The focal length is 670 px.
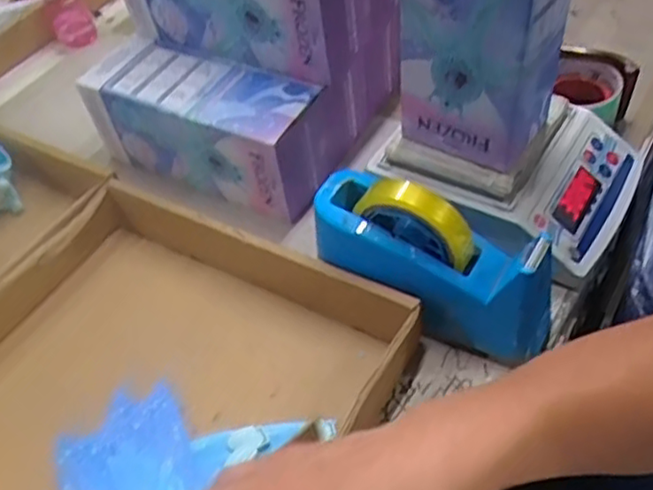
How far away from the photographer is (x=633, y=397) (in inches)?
12.63

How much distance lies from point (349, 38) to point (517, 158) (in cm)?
20.0

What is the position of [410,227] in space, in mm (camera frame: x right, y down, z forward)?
(66, -14, 529)

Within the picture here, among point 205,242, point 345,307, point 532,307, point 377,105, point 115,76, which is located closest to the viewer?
point 532,307

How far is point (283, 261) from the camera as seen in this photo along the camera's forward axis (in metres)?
0.577

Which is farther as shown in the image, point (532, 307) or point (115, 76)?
point (115, 76)

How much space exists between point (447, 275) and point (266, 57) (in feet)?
0.975

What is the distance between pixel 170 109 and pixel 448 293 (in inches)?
12.74

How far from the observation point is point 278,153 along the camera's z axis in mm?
615

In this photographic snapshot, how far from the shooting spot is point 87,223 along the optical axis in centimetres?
63.9

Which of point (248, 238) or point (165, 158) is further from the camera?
point (165, 158)

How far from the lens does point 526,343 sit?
512mm

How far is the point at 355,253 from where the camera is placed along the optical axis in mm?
543

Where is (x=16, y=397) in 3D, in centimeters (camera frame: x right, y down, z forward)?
(-27.4, 13.5, 58.8)

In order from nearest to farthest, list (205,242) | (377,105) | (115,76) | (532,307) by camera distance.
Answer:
(532,307), (205,242), (115,76), (377,105)

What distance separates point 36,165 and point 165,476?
416mm

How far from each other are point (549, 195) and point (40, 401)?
0.487 meters

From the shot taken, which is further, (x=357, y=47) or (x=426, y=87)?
(x=357, y=47)

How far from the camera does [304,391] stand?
531mm

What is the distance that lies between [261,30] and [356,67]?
10.9 centimetres

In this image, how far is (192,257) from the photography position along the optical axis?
657mm

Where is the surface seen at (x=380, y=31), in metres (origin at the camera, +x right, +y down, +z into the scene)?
(0.056, -0.224, 0.699)

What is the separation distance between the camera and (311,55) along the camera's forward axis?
2.049 feet
